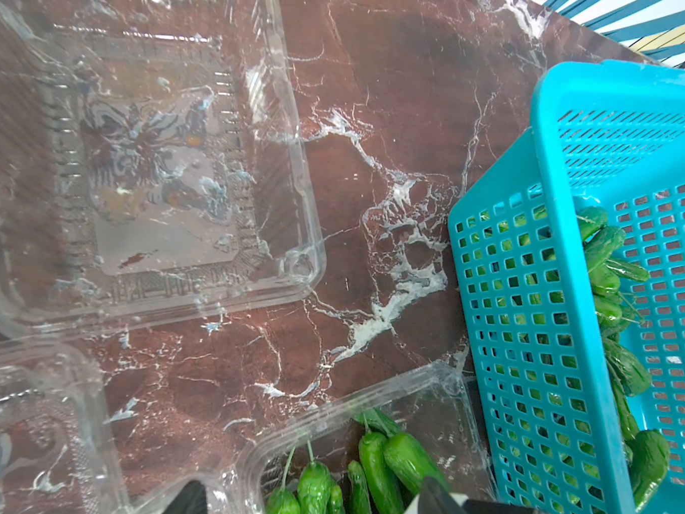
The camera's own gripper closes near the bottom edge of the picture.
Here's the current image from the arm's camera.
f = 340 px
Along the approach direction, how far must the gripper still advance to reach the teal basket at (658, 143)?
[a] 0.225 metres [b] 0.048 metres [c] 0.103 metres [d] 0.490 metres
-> [a] 0.225 metres
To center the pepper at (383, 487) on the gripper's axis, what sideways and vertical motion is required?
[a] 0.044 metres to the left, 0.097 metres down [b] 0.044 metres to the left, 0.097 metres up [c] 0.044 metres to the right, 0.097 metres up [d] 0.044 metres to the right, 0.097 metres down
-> [d] 0.044 metres to the right, 0.097 metres down
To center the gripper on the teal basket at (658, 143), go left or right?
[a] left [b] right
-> [b] right
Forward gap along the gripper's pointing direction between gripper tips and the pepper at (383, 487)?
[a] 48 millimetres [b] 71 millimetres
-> [b] 71 millimetres
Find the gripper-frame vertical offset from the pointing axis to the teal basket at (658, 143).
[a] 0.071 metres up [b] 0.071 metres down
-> [a] 0.071 metres up
